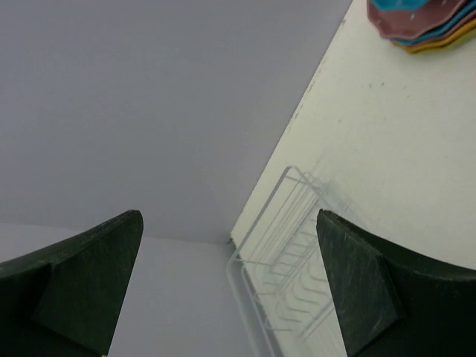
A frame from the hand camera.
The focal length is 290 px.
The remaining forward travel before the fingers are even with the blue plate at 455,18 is 330 mm.
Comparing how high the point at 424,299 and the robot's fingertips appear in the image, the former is lower.
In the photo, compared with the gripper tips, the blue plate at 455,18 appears higher.
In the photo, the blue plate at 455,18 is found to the right of the gripper.
